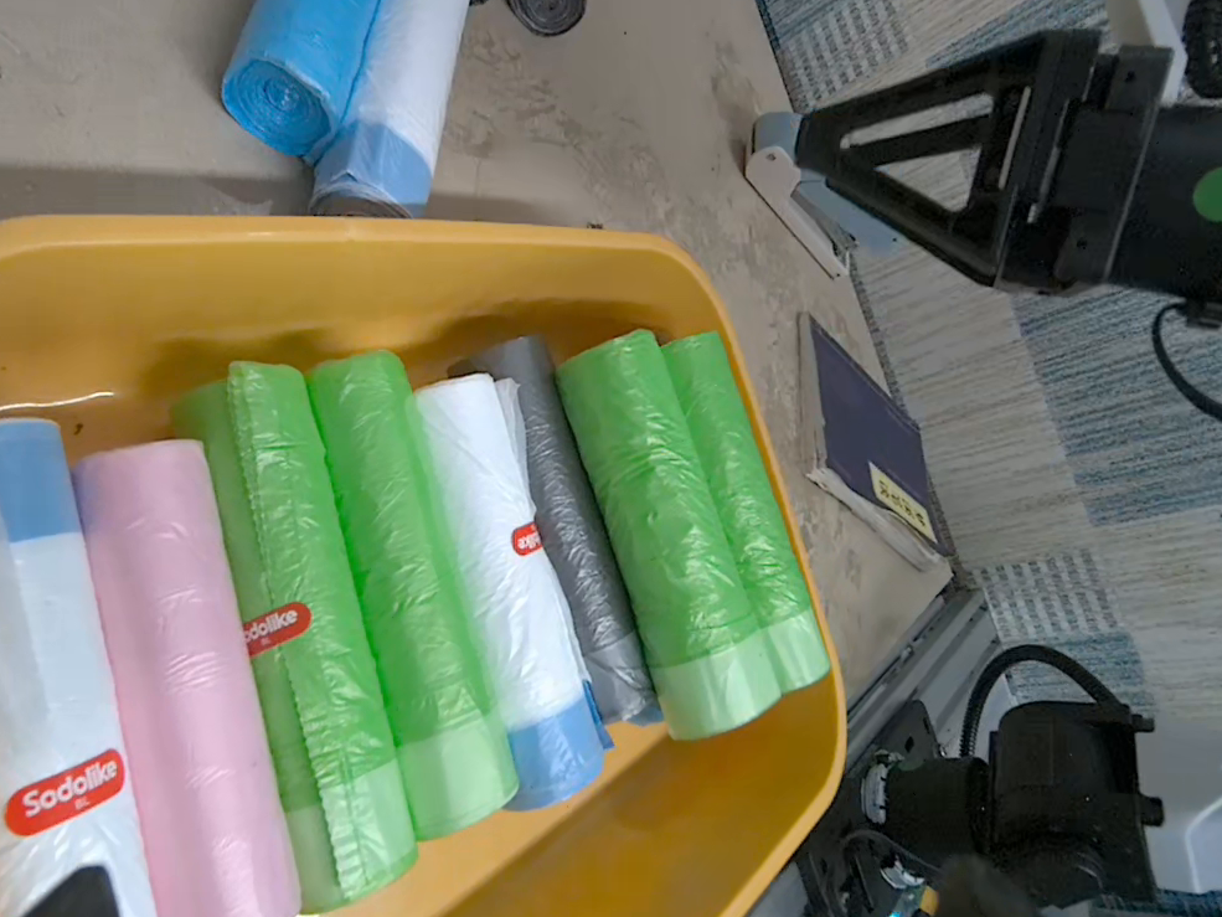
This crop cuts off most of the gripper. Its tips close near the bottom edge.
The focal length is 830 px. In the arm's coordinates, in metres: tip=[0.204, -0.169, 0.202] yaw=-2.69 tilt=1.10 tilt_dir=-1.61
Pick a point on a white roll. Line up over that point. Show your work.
White roll: at (26, 655)
Where the gripper would land: (45, 860)
Offset right in the picture ~ -0.026 m
Offset up in the picture ~ 0.040 m
Picture right, in the arm's axes = (cos(yaw), sin(yaw)) = (cos(-2.69), sin(-2.69)) = (-0.900, -0.436)
Picture up, in the arm's axes = (-sin(yaw), cos(yaw)) = (0.436, -0.900)
Move = offset right * picture right + offset up * picture up = -0.026 * (-0.900, -0.436) + 0.040 * (0.436, -0.900) = (0.041, -0.025) m
Target = tip + move = (0.204, -0.169) + (0.041, -0.025) = (0.245, -0.194) m
Distance to move = sqrt(0.041**2 + (-0.025)**2) = 0.048 m
Already lined up (within 0.02 m)? 0.048 >= 0.02, so no
